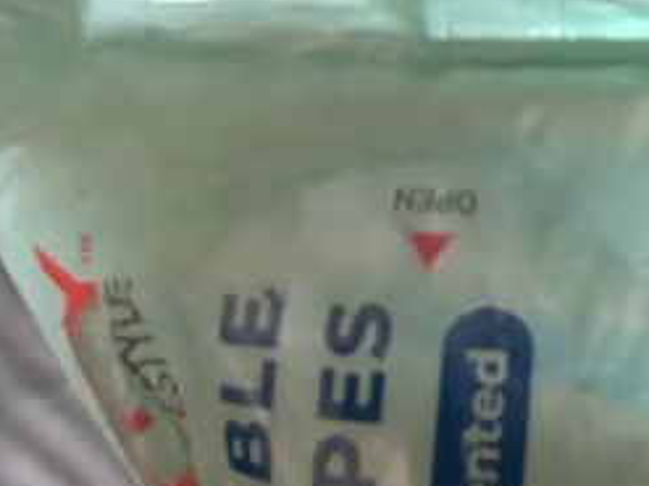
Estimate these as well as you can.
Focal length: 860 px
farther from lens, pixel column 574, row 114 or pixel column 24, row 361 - pixel column 24, row 361
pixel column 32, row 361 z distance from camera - 0.19 m
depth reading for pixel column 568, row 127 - 0.11 m
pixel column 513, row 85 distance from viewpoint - 0.12 m
